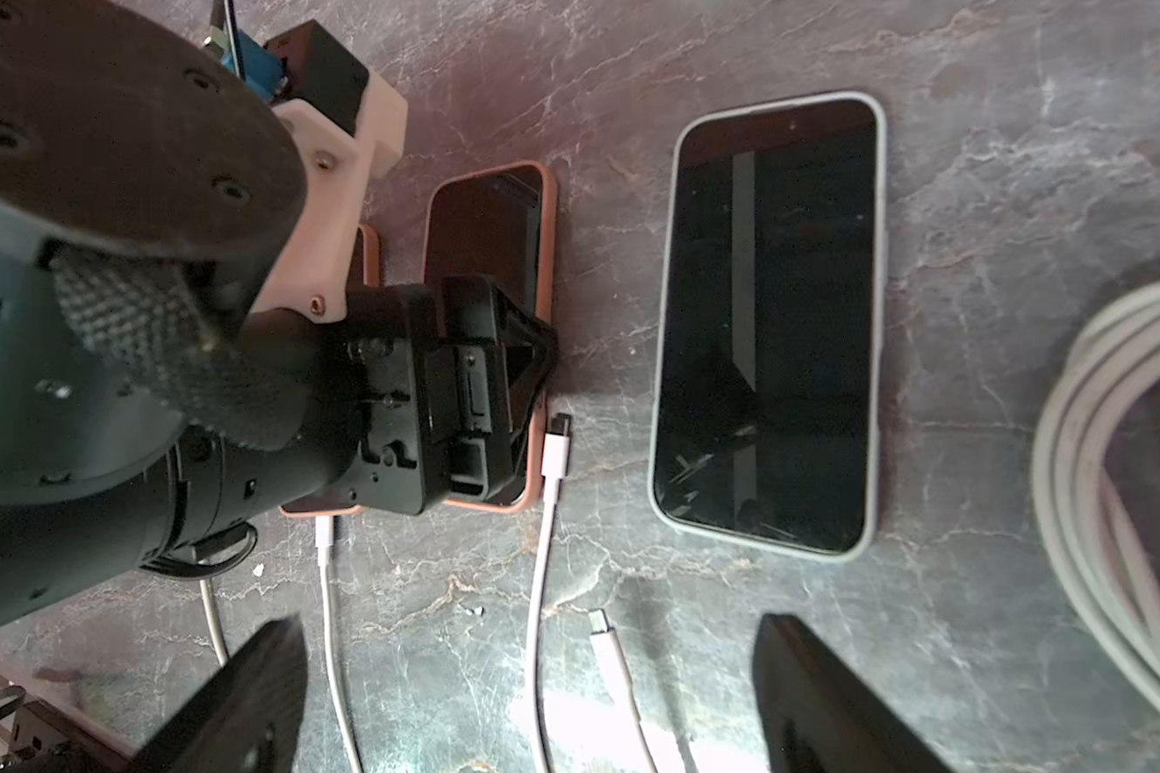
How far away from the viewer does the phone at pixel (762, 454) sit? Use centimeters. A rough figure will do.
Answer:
Approx. 20 cm
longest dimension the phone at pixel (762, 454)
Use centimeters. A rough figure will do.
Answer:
Approx. 15 cm
